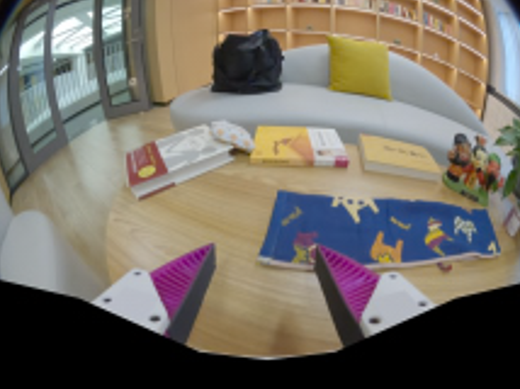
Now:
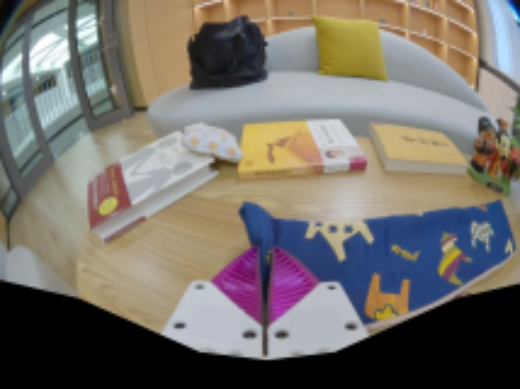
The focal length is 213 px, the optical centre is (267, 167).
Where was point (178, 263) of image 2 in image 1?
[200, 214]
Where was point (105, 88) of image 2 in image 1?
[125, 79]
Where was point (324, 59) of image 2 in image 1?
[334, 76]
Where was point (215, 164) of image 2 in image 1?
[233, 151]
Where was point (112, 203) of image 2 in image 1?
[151, 169]
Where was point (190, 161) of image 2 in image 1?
[215, 146]
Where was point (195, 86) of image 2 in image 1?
[216, 89]
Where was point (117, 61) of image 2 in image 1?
[140, 56]
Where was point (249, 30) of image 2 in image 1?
[268, 44]
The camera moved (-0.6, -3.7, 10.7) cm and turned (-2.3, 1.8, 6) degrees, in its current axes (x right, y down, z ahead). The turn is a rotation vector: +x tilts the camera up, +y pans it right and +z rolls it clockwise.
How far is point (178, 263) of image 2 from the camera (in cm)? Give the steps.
Same point in image 1: (200, 214)
Lens distortion: too large to triangulate
Depth by eye ≈ 20.8 cm
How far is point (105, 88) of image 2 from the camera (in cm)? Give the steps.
Same point in image 1: (125, 79)
Lens distortion: too large to triangulate
Depth by eye ≈ 190.3 cm
